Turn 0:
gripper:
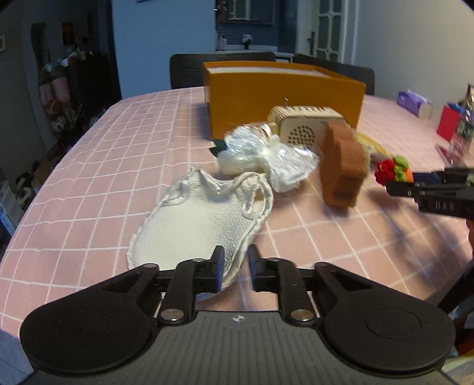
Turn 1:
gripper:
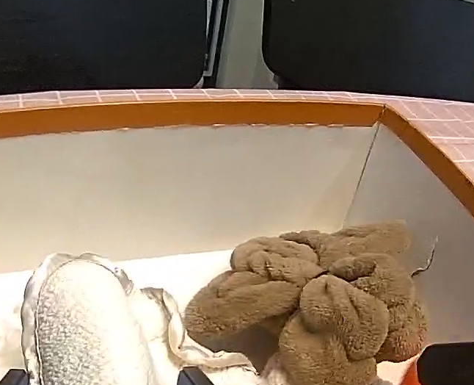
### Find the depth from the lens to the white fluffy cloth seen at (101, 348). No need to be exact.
Somewhere near 140 mm.

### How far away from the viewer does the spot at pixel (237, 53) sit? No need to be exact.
Roughly 2068 mm from the viewpoint.

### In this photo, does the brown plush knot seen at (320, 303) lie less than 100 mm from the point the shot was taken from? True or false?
false

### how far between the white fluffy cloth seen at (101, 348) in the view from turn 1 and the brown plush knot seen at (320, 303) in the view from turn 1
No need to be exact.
Looks like 134 mm.

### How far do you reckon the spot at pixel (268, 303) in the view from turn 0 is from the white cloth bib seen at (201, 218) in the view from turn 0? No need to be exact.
Estimated: 96 mm.

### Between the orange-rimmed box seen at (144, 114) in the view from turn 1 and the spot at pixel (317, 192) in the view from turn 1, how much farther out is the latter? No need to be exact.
Approximately 85 mm.

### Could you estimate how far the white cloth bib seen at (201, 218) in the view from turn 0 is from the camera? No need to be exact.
The camera is 204 mm from the white cloth bib seen at (201, 218) in the view from turn 0.

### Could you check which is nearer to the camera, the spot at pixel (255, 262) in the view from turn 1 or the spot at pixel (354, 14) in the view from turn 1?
I'd say the spot at pixel (255, 262) in the view from turn 1.

